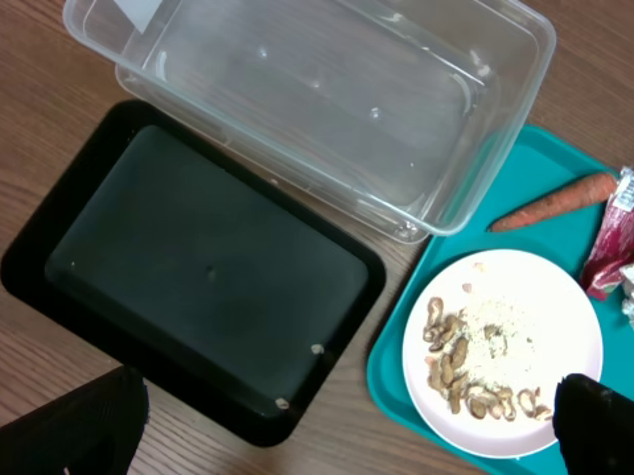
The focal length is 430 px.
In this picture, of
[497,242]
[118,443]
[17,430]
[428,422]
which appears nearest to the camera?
[17,430]

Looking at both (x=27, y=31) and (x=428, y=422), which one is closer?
(x=428, y=422)

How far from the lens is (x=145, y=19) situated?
1.225 feet

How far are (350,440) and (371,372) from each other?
6.6 cm

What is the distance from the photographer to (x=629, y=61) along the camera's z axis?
41.1 centimetres

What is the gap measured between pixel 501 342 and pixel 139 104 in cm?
38.4

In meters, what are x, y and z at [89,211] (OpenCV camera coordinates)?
(-0.200, -0.023, 0.394)

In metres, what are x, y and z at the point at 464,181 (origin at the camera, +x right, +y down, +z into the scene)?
(0.124, -0.047, 0.352)

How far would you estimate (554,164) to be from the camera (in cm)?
40.1

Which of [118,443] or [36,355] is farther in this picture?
[36,355]

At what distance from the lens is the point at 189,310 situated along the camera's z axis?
390mm

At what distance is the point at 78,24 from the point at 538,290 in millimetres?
424

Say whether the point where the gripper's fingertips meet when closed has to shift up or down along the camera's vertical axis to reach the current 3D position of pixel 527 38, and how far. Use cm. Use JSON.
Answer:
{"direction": "up", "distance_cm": 18.6}

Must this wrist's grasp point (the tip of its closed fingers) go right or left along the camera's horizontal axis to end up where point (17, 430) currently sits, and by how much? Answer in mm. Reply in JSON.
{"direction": "left", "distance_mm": 52}

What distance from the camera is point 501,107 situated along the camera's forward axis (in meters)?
0.359

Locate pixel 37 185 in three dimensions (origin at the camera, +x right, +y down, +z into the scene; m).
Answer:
(-0.244, -0.046, 0.395)

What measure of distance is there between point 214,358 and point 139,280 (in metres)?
0.096

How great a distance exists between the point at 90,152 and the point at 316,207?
0.642ft

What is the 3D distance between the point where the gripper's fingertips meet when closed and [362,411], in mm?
322

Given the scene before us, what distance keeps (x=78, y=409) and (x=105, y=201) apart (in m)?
0.356

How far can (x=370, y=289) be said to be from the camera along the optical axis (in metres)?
0.391

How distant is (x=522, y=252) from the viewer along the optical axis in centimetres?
37.4

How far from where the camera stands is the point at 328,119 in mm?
401

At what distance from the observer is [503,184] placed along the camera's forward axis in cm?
40.0

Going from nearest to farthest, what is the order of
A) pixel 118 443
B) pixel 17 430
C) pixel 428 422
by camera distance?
pixel 17 430, pixel 118 443, pixel 428 422

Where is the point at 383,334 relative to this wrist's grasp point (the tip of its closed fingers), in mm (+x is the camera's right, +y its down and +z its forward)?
(54, 54, 289)
